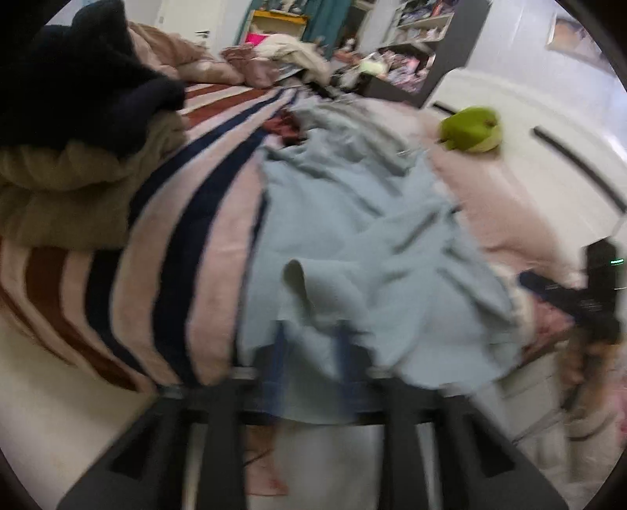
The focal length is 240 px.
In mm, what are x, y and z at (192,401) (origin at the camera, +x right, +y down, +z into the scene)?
(-39, 44, 63)

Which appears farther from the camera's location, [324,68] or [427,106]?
[324,68]

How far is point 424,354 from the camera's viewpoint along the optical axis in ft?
0.604

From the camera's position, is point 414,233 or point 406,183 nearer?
point 414,233

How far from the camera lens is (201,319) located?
15.1cm

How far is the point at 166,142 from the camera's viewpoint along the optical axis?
213 millimetres

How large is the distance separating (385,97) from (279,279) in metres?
1.668

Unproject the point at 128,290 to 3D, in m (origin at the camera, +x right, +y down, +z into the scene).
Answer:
(-0.138, 0.018, 0.142)

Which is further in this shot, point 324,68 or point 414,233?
point 324,68

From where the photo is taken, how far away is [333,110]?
0.415 metres

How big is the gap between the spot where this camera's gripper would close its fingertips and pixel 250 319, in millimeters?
54

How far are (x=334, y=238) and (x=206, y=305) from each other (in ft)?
0.431

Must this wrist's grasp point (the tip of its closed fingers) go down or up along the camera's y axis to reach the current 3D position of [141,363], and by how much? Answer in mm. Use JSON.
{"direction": "down", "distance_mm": 36}

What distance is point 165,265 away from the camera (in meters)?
0.160

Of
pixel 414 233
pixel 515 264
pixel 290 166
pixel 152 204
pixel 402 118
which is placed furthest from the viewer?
pixel 402 118

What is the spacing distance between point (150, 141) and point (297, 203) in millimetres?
163

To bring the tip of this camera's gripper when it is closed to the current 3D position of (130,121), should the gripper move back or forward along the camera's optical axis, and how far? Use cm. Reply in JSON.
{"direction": "back", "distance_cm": 3.1}

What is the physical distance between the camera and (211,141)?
1.047 ft

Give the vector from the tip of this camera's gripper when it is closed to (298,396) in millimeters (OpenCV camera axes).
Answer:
(-9, 49, 9)

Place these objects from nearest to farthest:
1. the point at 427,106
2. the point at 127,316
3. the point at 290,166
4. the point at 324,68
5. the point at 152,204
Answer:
the point at 127,316
the point at 152,204
the point at 290,166
the point at 427,106
the point at 324,68

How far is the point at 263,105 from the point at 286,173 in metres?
0.520

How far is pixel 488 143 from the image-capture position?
0.643 m

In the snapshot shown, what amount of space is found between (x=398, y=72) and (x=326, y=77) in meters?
0.672

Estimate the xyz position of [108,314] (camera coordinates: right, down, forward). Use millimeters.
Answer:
(-153, 36, 130)

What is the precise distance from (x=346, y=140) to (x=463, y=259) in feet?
0.915

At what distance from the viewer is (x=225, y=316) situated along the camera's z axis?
0.521 ft

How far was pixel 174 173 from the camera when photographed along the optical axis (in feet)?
0.753
